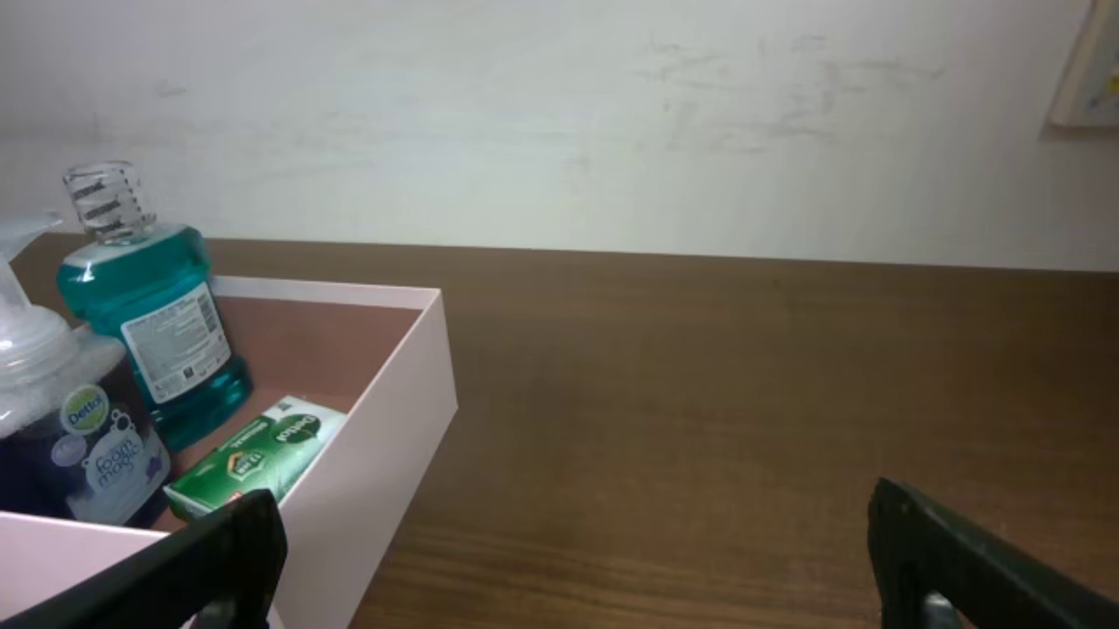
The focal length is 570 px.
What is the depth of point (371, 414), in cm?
26.1
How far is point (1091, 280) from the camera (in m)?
0.529
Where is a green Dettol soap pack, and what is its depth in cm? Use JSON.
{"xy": [263, 460], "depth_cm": 31.0}
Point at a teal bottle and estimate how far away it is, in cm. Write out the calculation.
Location: (133, 278)
Opposite edges: (66, 174), (233, 411)
Size in the image = √((233 - 66)² + (411 - 174)²) = 290 px
Actual size ≈ 17.2 cm
Distance = focal length · actual size / size in the image = 570 · 17.2 / 290 = 33.8 cm
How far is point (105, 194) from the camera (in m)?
0.294
